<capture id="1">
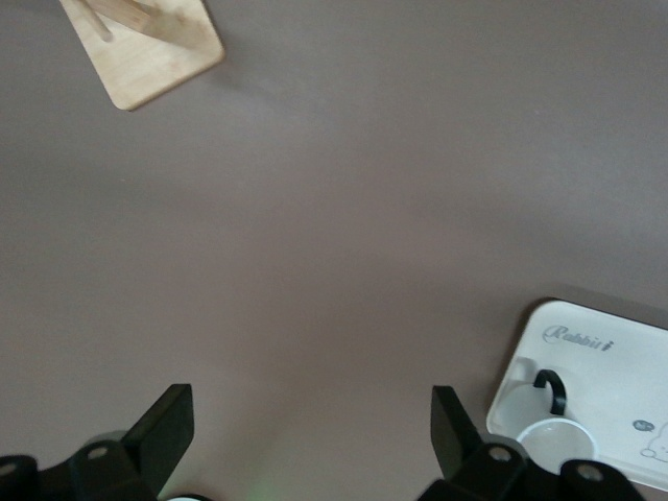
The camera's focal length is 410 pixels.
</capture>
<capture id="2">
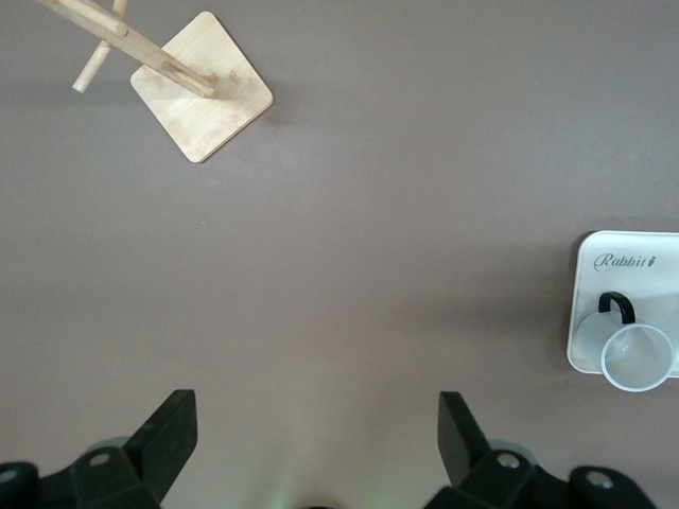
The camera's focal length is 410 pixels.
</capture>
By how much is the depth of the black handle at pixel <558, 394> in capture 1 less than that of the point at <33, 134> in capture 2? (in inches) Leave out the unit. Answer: 6.7
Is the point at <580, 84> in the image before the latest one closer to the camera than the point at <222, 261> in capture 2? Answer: Yep.
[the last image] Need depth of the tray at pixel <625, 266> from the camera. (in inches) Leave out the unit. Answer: 24.0
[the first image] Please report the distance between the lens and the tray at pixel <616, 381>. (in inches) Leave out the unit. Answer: 20.9
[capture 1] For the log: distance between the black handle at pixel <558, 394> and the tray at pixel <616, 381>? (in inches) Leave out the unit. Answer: 4.8
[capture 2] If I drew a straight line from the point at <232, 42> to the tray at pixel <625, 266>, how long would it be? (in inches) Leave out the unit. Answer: 26.3
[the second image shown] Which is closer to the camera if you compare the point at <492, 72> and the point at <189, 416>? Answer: point at <189, 416>
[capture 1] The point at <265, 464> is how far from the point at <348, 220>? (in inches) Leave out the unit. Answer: 16.1
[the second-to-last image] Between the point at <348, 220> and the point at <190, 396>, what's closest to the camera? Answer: point at <190, 396>
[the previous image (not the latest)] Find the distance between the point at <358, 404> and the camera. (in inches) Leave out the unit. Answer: 23.1
